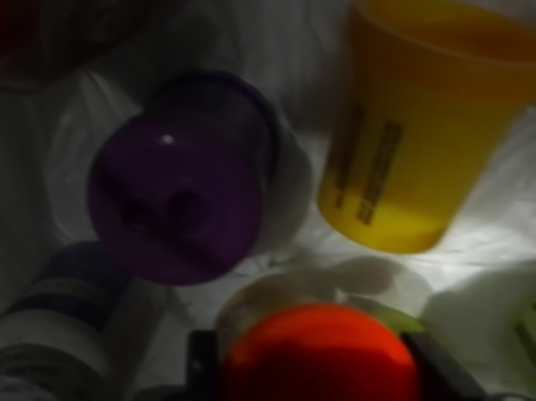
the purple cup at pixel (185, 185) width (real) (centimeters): 4.4
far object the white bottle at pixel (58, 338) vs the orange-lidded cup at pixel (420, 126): white bottle
